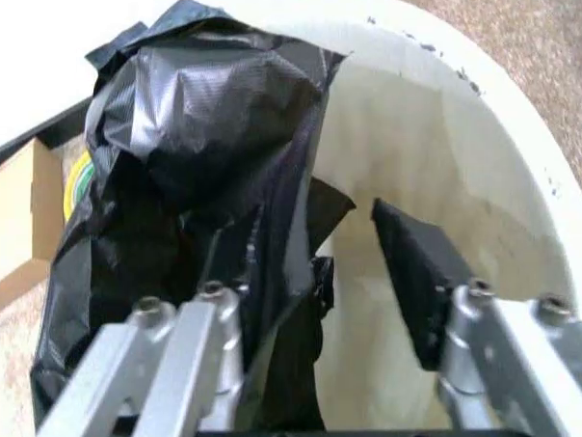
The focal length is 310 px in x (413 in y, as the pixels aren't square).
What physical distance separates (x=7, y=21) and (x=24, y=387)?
1.448ft

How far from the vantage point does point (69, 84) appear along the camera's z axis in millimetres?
554

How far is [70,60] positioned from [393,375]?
0.605 m

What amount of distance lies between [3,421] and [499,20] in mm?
895

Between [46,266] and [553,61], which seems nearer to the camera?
[553,61]

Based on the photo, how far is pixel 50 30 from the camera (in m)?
0.470

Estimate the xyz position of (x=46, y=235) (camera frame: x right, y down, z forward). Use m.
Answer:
(-0.442, 0.023, 0.557)

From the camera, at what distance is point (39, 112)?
0.592 meters

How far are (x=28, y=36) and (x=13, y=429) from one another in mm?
479

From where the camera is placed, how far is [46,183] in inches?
23.33

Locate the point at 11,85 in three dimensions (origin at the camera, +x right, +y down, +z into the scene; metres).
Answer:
(-0.485, -0.173, 0.536)

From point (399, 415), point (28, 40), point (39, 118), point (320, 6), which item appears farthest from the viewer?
point (39, 118)

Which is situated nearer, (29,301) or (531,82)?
(531,82)

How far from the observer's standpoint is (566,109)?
356mm

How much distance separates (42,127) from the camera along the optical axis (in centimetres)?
62.2

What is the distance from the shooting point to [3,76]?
0.520m

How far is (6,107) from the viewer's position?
572mm
